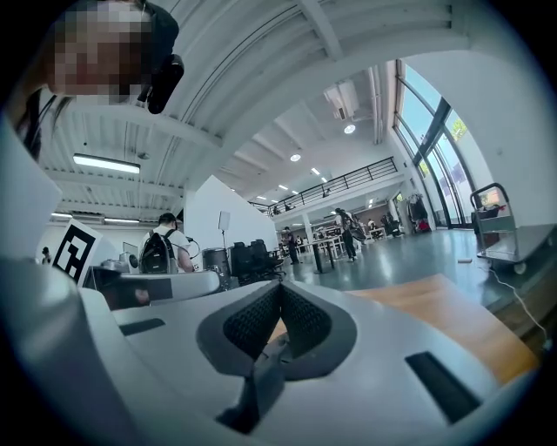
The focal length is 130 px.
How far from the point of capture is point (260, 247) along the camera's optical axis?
155.55 inches

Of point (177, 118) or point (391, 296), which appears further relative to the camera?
point (177, 118)

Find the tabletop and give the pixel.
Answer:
(444, 318)

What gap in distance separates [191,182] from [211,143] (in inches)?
54.23

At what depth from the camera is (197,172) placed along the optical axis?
2.41 meters

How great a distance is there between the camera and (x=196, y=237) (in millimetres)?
2858

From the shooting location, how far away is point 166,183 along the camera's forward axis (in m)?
2.59

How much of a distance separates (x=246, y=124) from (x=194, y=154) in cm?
122.6

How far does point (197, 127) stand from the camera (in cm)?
154.4

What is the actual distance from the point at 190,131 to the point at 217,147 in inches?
19.48

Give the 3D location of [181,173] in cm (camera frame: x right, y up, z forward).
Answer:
(-225.1, 100.5, 246.3)

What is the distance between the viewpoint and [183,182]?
2782 millimetres

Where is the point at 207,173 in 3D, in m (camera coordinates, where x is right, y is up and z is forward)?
(-1.459, 0.882, 2.330)

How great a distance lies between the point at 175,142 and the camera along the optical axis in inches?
64.82

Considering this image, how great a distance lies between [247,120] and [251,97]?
1.085 ft

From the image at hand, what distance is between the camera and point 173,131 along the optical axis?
1.32 meters
